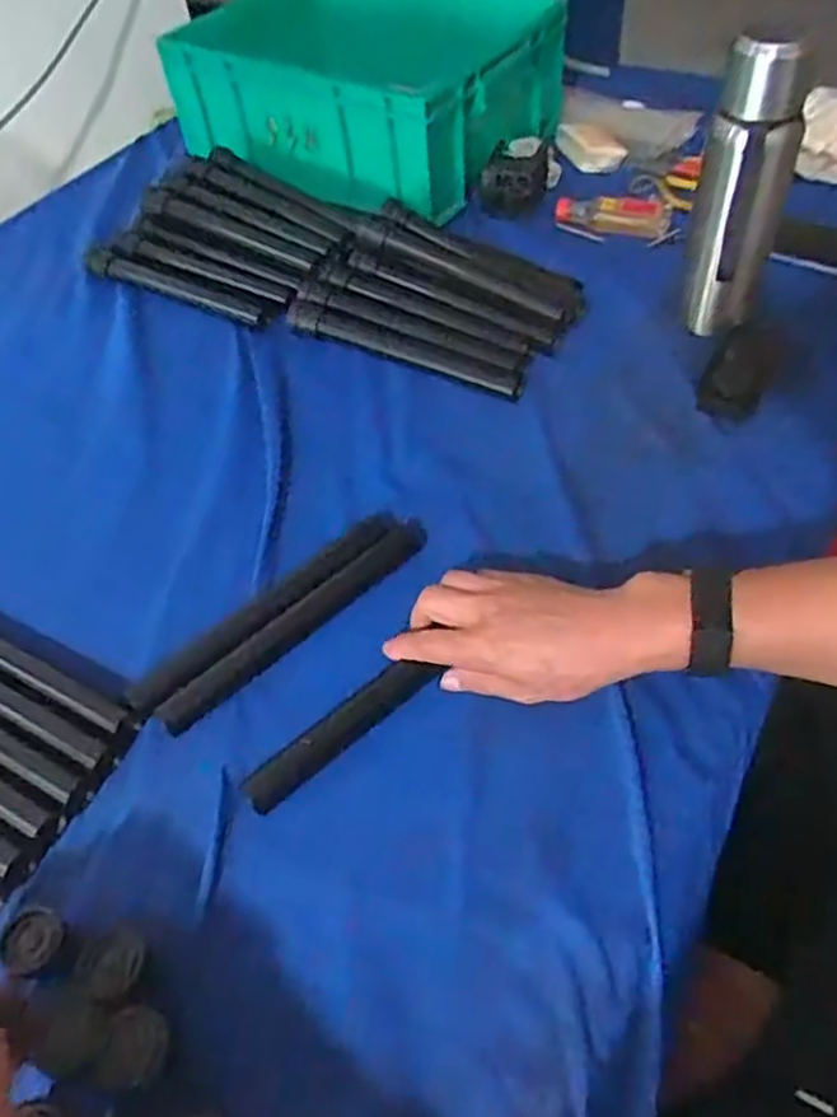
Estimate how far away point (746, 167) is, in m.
0.66
